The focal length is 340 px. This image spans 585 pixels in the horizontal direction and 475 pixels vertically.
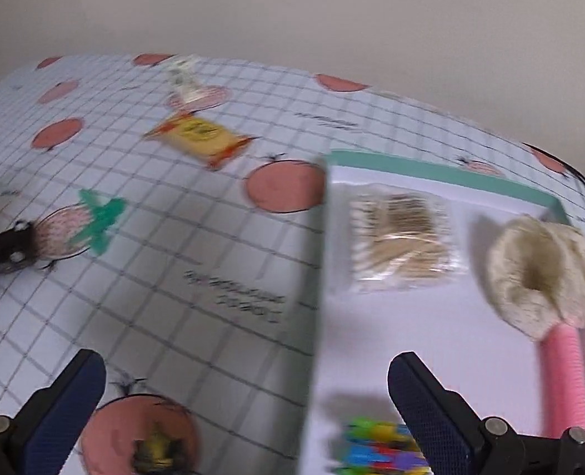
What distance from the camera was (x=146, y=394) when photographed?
0.545ft

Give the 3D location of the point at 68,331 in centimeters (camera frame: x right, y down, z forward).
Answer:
(-14.6, 6.1, 18.4)

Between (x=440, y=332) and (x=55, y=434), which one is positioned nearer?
(x=55, y=434)

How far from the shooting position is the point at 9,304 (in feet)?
0.618

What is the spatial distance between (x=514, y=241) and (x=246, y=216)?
8.08 inches

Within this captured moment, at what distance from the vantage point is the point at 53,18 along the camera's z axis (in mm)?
515

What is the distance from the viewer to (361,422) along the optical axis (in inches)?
5.65

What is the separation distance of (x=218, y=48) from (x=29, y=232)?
16.62 inches

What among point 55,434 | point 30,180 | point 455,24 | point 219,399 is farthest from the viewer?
point 455,24

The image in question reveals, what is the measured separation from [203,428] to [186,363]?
0.040 metres

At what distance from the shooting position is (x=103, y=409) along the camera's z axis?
6.15 inches

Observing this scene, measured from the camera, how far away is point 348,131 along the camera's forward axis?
0.332 meters

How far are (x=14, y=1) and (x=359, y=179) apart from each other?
3.206 feet

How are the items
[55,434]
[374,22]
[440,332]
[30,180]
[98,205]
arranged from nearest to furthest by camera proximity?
[55,434]
[440,332]
[98,205]
[30,180]
[374,22]

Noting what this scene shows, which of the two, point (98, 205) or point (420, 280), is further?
point (98, 205)

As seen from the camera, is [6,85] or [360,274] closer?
[360,274]

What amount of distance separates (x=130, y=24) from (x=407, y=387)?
0.675 meters

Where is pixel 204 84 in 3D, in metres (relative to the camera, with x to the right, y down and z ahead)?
(-0.106, -0.195, 0.390)

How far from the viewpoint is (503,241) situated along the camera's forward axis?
0.720 feet

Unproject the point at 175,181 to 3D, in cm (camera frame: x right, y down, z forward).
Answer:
(-9.8, -4.8, 27.5)

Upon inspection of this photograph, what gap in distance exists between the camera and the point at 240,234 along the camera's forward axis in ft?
0.796

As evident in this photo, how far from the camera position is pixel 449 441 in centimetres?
6.8

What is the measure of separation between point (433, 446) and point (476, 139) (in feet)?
1.211
